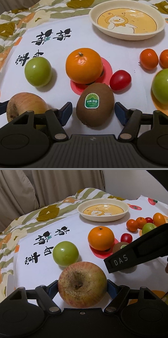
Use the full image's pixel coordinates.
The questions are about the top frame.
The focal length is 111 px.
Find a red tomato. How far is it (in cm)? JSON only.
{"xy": [120, 80], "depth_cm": 15.8}
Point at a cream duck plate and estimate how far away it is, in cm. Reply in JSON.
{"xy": [126, 19], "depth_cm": 25.9}
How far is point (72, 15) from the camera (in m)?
0.68
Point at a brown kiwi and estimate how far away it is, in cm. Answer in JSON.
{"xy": [94, 104], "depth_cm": 13.0}
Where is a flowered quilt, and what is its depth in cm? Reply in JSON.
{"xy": [17, 20], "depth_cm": 82.1}
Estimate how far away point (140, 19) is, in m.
0.26
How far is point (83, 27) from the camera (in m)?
0.28
